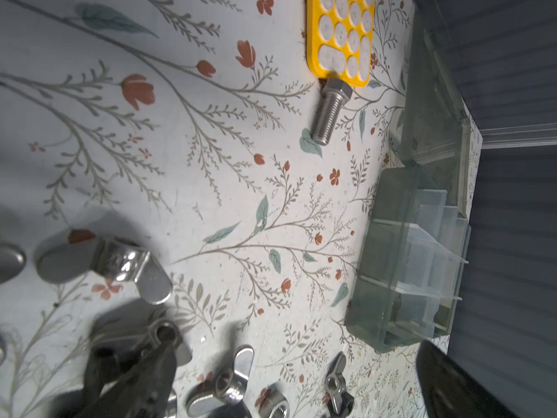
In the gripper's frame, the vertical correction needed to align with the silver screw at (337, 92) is 8.3 centimeters up.
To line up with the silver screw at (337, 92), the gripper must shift right.
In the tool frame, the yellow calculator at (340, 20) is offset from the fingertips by 4.1 centimeters right, 13.4 centimeters up and 19.2 centimeters forward.
